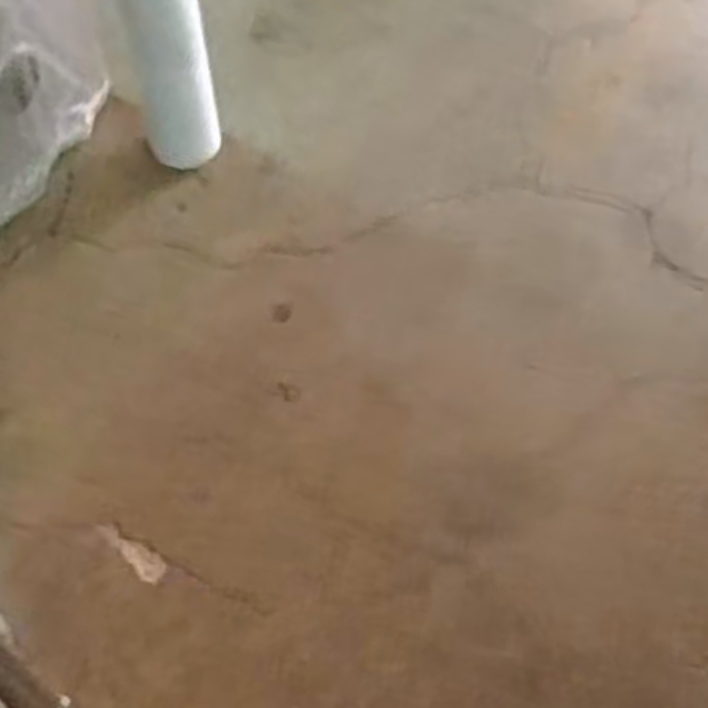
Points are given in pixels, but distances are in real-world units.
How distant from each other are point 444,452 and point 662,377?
31.9 centimetres

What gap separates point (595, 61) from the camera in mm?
1827

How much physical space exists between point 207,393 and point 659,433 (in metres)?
0.626

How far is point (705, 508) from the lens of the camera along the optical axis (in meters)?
1.443

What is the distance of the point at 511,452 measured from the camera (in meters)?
1.498

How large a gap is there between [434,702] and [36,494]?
0.582m

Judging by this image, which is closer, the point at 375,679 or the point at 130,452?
the point at 375,679

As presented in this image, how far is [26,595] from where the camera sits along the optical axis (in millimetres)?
1371

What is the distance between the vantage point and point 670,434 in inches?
57.85

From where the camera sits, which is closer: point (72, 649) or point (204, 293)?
point (72, 649)

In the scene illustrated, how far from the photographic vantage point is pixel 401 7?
1.951 metres

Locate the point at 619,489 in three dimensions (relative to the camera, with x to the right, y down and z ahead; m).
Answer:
(0.359, 0.183, 1.470)

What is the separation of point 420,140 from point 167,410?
59.3 cm

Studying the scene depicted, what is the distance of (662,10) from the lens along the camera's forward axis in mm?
1941

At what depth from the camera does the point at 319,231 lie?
163.8 cm

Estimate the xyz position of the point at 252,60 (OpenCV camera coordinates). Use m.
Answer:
(-0.177, -0.512, 1.893)

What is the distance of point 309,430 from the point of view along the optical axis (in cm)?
151.8

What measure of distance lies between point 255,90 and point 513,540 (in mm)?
878

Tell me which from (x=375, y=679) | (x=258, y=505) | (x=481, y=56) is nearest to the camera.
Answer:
(x=375, y=679)

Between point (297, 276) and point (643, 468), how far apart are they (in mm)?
564

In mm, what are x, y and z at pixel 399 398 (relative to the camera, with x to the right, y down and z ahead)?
(64, 62, 1531)

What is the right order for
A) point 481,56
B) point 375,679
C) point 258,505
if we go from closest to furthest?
point 375,679, point 258,505, point 481,56

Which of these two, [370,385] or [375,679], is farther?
[370,385]
